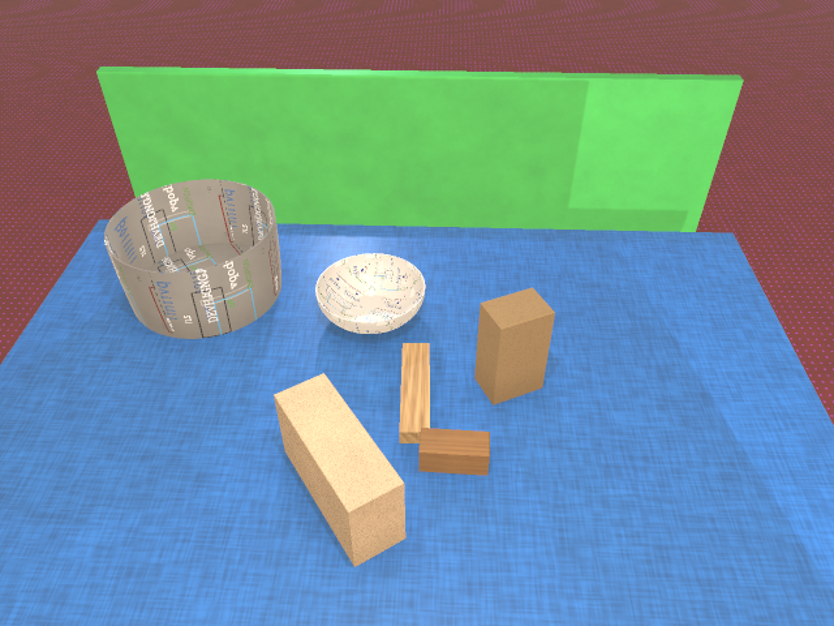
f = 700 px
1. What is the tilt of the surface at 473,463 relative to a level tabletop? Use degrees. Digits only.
90
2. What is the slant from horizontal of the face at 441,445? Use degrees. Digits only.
0
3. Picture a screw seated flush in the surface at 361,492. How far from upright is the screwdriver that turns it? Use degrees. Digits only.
0
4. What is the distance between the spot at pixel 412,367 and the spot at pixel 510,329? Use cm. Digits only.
15
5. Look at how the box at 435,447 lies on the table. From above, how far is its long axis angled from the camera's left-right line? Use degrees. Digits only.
4
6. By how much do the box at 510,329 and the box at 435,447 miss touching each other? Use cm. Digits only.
7
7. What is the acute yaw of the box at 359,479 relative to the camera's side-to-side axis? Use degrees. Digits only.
58
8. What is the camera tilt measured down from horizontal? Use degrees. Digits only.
41
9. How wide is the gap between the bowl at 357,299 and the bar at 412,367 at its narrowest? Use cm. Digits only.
2
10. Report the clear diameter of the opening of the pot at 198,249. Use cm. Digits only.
21
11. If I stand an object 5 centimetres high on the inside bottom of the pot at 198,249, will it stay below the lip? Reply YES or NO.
YES
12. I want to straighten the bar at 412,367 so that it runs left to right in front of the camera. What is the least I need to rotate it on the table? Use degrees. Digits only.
89
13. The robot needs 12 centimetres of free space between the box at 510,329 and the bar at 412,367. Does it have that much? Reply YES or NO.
NO
